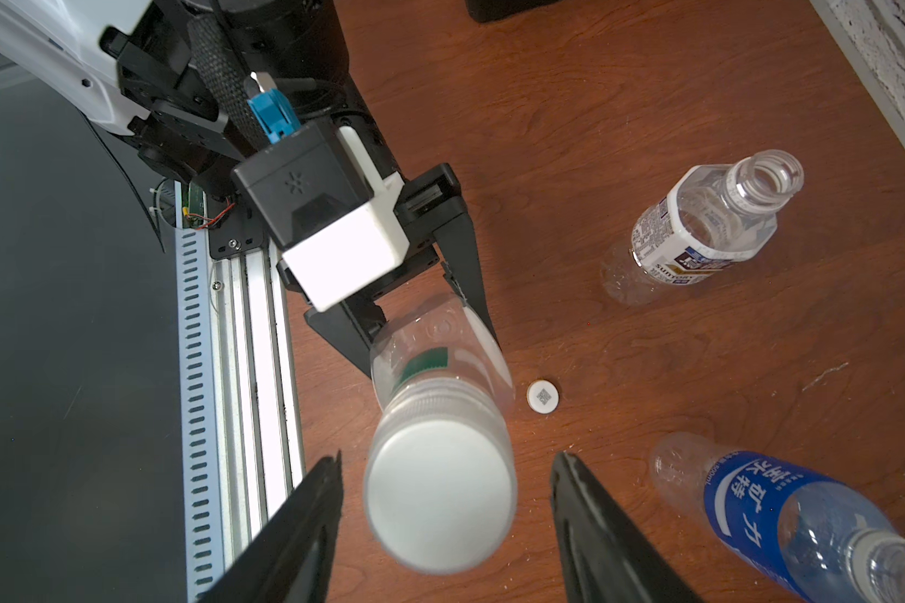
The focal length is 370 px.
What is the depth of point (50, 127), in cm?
51.0
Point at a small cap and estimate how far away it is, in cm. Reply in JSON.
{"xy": [542, 395], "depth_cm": 36.9}
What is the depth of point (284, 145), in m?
0.122
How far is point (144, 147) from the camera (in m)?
0.336
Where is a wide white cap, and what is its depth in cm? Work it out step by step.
Location: (441, 468)
Endpoints: (369, 459), (517, 493)
Size in the image = sqrt((517 - 369)^2 + (493 - 459)^2) = 152 px
Actual size: about 3.6 cm
Distance from the camera = focal length * actual size / size in the image = 370 * 3.6 / 152 = 8.8 cm
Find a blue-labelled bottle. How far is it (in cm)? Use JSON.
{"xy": [803, 529], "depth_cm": 18.9}
